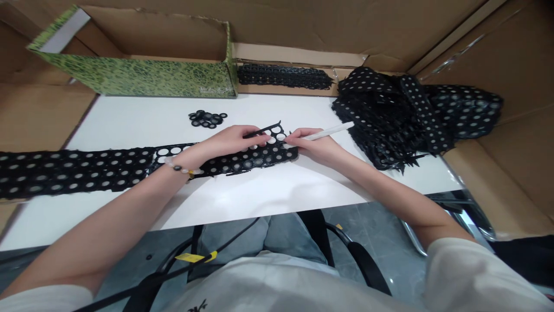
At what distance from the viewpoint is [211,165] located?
0.927 ft

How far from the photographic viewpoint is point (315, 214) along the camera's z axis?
550mm

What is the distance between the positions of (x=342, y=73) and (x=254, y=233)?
0.72m

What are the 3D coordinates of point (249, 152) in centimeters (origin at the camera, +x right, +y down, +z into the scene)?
(-6.9, -0.5, 30.0)

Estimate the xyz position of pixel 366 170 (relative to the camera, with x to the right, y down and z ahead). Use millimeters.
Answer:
(151, 37, 248)

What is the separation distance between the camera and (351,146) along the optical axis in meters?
0.36

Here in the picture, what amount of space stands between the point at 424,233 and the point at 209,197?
38.8cm

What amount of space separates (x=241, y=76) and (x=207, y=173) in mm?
389

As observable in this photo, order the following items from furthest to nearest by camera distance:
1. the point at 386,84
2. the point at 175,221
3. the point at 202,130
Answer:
the point at 386,84, the point at 202,130, the point at 175,221

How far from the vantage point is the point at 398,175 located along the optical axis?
0.34 m

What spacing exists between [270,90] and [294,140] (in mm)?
269

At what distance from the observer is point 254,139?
10.02 inches

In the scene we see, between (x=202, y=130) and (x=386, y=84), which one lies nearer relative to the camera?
(x=202, y=130)

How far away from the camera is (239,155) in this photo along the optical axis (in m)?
0.30

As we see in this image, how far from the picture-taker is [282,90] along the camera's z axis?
0.42 metres

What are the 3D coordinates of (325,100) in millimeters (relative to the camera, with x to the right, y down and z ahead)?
(135, -223, 432)

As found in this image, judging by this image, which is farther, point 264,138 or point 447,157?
point 447,157

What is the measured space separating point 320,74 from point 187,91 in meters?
0.41

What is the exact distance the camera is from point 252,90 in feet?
1.31

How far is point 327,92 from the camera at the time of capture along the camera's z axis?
1.447 ft

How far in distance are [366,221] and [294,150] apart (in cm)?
112.4

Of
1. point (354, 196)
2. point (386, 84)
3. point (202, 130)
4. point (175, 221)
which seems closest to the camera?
point (175, 221)
